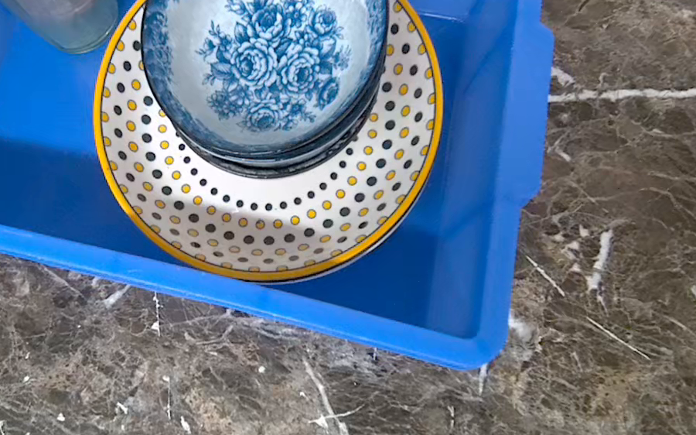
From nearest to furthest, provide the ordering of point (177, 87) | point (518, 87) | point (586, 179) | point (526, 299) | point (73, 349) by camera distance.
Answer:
point (177, 87), point (518, 87), point (73, 349), point (526, 299), point (586, 179)

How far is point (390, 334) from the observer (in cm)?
23.9

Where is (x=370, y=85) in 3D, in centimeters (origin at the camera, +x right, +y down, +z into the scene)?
(0.8, -5.7, 24.6)

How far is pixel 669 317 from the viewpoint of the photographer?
0.355 m

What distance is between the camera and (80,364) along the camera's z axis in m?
0.310

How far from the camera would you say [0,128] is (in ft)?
1.108

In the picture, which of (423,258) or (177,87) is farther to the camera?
(423,258)

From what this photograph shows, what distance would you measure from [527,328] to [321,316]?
163 mm

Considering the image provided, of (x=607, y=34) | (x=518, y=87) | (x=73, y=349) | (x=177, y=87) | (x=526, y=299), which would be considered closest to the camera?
(x=177, y=87)

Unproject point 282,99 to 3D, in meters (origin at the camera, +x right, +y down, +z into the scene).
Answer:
(-0.038, -0.060, 0.282)

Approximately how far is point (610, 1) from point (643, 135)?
0.097 m

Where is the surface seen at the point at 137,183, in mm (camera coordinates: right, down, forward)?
(-126, -19, 291)

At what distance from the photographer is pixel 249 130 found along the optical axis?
27.1cm

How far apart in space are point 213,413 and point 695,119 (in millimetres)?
363

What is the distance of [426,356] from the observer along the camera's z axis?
241 mm

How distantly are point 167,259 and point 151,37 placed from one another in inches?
5.46

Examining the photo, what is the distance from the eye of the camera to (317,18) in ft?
0.926

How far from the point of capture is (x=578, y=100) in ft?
1.275

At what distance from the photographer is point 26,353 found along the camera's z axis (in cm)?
30.8

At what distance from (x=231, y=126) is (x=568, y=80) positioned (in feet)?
0.810

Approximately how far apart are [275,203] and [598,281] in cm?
20.6

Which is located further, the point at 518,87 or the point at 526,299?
the point at 526,299

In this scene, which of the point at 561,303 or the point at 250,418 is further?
the point at 561,303
